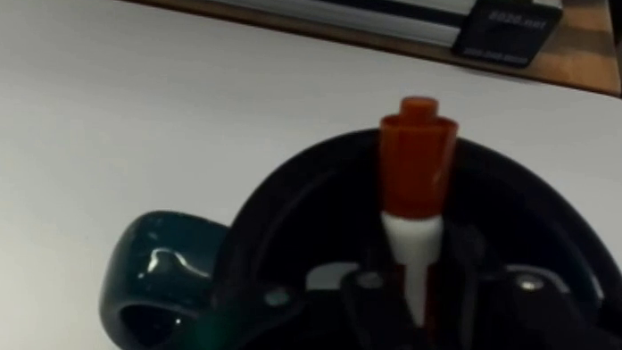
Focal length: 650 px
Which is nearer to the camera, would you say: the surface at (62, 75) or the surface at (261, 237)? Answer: The surface at (261, 237)
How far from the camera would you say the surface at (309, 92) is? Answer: 0.291 m
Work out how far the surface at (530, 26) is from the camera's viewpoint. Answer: 0.295 m
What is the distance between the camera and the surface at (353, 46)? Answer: 0.310 m
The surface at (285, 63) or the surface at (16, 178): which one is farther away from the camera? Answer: The surface at (285, 63)
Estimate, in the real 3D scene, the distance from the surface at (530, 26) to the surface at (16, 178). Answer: 0.226 m
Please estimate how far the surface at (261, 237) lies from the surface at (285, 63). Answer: 0.156 m
